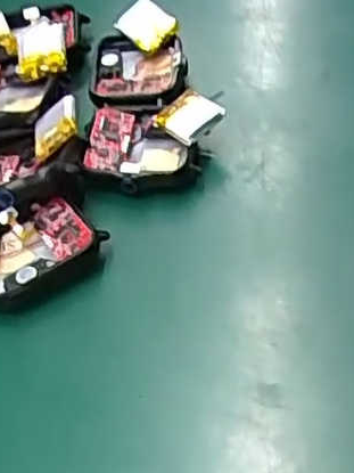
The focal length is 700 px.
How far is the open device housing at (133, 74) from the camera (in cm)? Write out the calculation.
Opposite edges: (94, 70), (188, 70)
Actual span ≈ 3.9 cm
Span in the image = 188 - 94 = 94 px
Depth = focal length × actual span / span in the image = 700 × 3.9 / 94 = 29.0 cm
